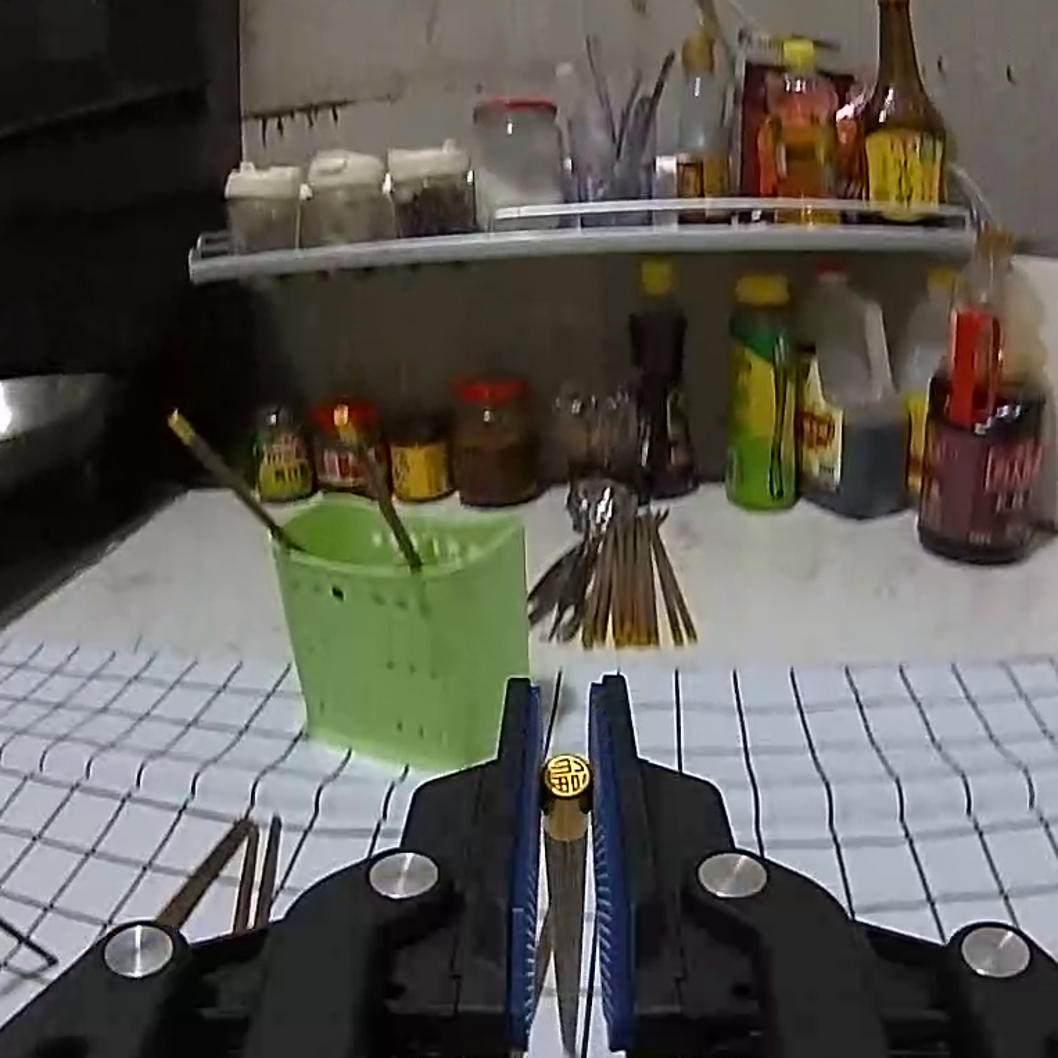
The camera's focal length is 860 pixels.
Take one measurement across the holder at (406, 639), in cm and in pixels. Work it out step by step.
True size ~ 14.4 cm
Edge pixels: (287, 632), (529, 632)
Apparent size = 529 - 287 = 242 px
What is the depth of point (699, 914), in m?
0.075
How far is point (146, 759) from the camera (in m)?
0.461
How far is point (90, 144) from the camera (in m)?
0.851
